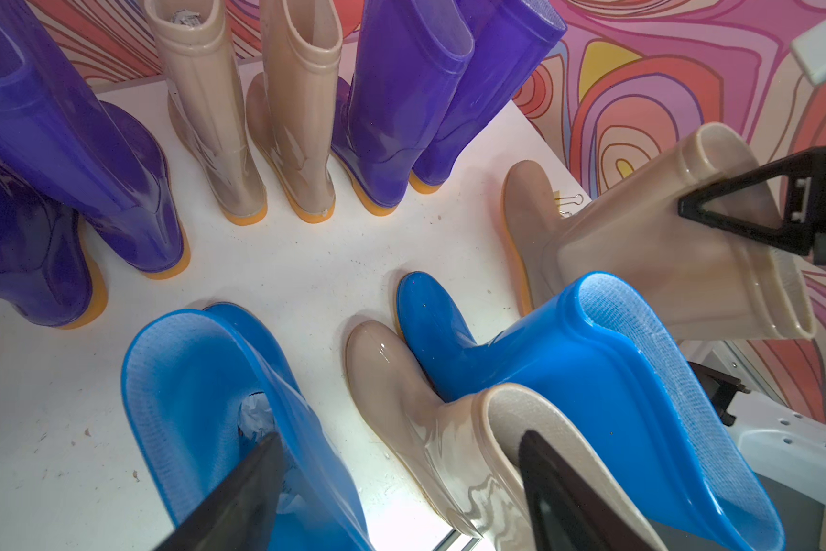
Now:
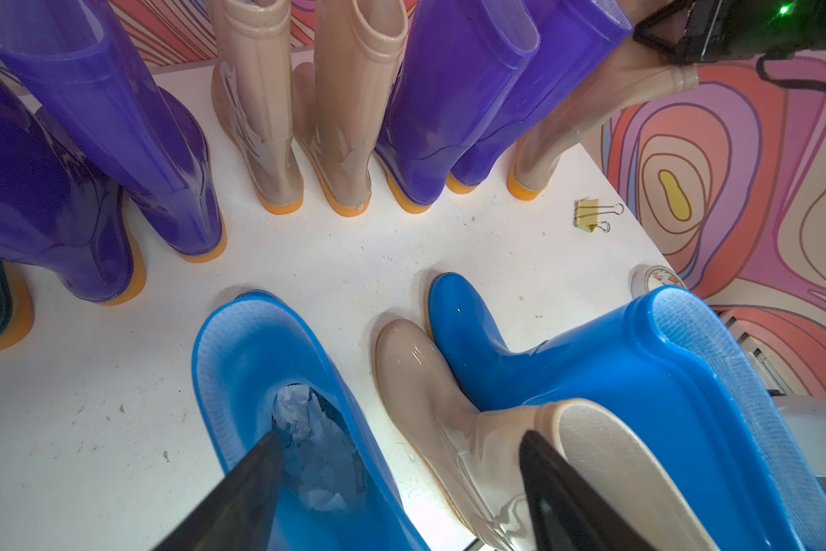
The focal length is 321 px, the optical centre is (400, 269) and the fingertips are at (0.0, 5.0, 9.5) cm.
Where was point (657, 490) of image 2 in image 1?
[585, 462]
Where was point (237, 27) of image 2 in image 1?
[171, 47]
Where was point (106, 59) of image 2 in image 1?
[31, 84]
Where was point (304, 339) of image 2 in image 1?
[238, 347]
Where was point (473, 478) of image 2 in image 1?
[438, 470]
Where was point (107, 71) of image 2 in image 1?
[33, 97]
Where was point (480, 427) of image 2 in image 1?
[439, 419]
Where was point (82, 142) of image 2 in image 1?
[19, 169]
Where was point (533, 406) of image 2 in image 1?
[474, 394]
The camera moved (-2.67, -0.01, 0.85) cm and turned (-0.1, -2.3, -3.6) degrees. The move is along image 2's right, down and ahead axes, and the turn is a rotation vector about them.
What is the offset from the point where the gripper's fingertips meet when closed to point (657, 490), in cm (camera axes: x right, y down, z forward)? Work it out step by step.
Same point in image 1: (585, 462)
Lens distortion: small
Without the rotation = (585, 462) rotated by (0.1, 2.3, 3.6) degrees = (589, 478)
Disparity in x = 589 - 657 = -68 px
Pixels from centre = 589 - 400 = 189 px
Depth = (focal length * move right - pixels from centre * move ahead) / disparity = (321 * (-2.67) - 189 * 0.85) / (-68) = (-857.07 - 160.65) / (-68) = -1017.72 / (-68) = 15.0 cm
Right of the camera ≈ 12.0 cm
Down from the camera ≈ 9.7 cm
From the fingertips = (right, down, depth) - fingertips = (12.0, 9.7, 15.0) - (0.0, 5.0, 9.5) = (12.0, 4.7, 5.5) cm
Is that point where the fingertips would close? no
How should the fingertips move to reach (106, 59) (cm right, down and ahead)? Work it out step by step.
Same point in image 1: (31, 84)
Lens distortion: small
Without the rotation = (31, 84) rotated by (0.1, 2.3, 3.6) degrees = (71, 70)
Disparity in x = 71 - 106 = -35 px
Pixels from centre = 71 - 400 = -329 px
Depth = (focal length * move right - pixels from centre * move ahead) / disparity = (321 * (-2.67) - (-329) * 0.85) / (-35) = (-857.07 - (-279.65)) / (-35) = -577.42 / (-35) = 16.5 cm
Right of the camera ≈ -15.2 cm
Down from the camera ≈ -10.1 cm
From the fingertips = (right, down, depth) - fingertips = (-15.2, -10.1, 16.5) - (0.0, 5.0, 9.5) = (-15.2, -15.1, 7.0) cm
Is that point where the fingertips would close? no
